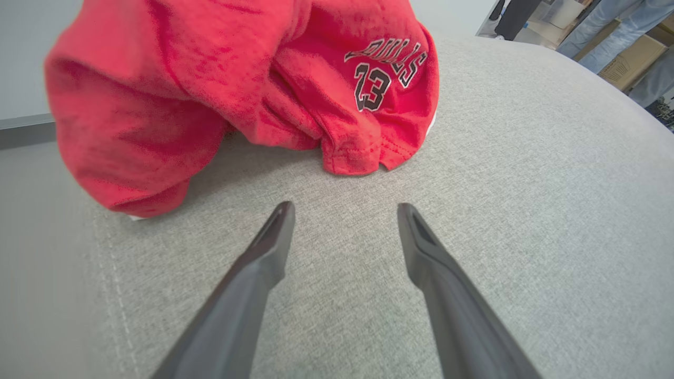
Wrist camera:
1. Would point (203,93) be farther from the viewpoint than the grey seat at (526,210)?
no
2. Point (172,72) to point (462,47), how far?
0.405 metres
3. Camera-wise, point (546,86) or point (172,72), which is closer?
point (172,72)
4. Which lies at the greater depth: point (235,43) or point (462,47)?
point (462,47)
